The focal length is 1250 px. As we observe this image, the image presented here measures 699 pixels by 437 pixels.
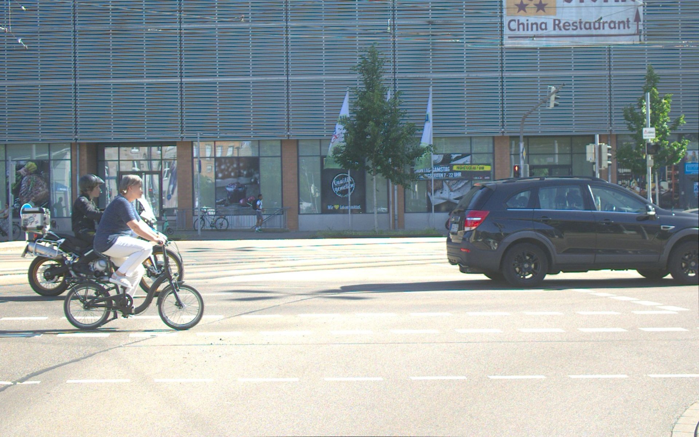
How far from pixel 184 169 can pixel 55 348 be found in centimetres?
5379

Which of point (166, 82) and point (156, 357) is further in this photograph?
point (166, 82)

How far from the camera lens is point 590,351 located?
12088mm

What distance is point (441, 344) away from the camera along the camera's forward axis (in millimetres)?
12582

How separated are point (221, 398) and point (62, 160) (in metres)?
56.2

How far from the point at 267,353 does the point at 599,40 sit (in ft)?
173

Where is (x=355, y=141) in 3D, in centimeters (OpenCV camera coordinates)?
(40, -351, 6060)

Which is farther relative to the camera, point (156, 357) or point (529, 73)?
point (529, 73)

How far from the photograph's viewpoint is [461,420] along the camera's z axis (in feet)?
28.0

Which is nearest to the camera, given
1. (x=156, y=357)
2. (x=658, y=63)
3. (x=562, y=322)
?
(x=156, y=357)

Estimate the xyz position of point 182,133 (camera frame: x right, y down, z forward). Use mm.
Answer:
(-8301, -4053, 62824)

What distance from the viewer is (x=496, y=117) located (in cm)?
6224

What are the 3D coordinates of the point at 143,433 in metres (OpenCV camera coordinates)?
(-1.31, 1.40, 8.01)

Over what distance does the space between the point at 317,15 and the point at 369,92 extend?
9570mm

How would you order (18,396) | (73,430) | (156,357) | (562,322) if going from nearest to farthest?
(73,430) < (18,396) < (156,357) < (562,322)

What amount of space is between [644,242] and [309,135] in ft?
144

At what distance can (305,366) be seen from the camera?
435 inches

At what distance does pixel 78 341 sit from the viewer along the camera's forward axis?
41.5 feet

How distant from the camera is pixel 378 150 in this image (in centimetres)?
5390

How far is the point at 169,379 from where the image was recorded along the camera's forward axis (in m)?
10.3

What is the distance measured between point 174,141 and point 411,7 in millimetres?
14264

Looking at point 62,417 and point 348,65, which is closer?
point 62,417

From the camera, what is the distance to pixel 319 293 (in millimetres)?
18152
